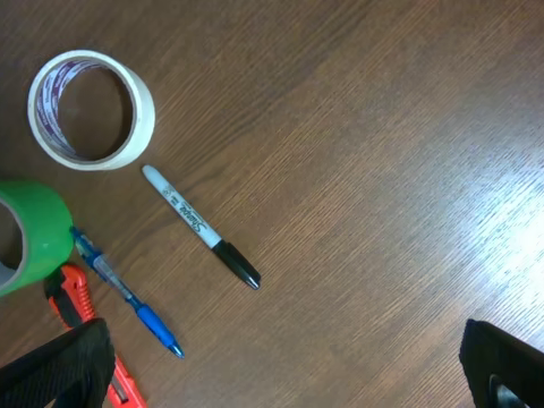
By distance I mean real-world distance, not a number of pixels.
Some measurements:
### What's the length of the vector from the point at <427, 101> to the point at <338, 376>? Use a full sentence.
Taking depth into account, the point at <427, 101> and the point at <338, 376> are 24.4 cm apart.

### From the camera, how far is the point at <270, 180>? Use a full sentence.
The estimated depth of the point at <270, 180> from the camera is 30.5 cm.

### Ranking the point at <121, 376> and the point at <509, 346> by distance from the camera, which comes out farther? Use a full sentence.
Of the pair the point at <121, 376> and the point at <509, 346>, the one farther out is the point at <121, 376>.

